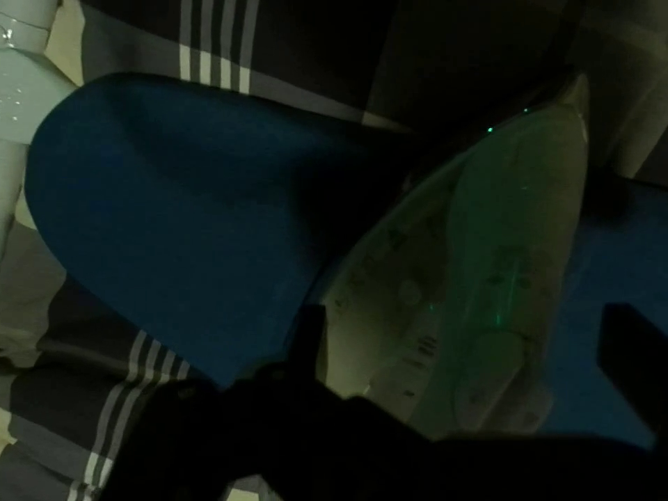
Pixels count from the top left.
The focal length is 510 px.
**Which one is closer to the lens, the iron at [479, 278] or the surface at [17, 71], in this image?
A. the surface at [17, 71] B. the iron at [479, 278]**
B

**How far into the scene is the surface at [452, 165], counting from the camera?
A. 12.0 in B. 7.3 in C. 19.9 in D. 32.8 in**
B

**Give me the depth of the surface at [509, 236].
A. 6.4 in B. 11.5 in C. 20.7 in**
A

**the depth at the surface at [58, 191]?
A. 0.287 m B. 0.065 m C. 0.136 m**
A

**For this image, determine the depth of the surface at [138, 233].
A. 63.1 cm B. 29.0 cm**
B

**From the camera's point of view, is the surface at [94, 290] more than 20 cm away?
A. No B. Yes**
B

